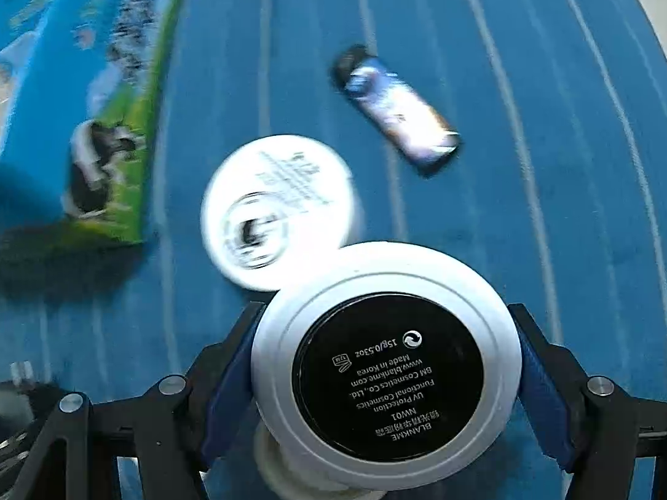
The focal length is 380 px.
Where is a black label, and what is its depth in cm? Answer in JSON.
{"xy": [386, 366], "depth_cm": 8.9}
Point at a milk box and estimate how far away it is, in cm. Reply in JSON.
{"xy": [75, 80], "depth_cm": 13.1}
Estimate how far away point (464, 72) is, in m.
0.20
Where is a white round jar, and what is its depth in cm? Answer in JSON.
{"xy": [278, 210], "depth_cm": 15.3}
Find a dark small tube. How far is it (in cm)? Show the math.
Position in the image: (396, 112)
Edges: (375, 126), (414, 89)
Size in the image = sqrt((414 - 375)^2 + (126 - 89)^2) = 54 px
True size ≈ 2.8 cm
Distance = focal length * true size / size in the image = 380 * 2.8 / 54 = 19.7 cm
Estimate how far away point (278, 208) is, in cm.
15.3
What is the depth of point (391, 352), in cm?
8.9
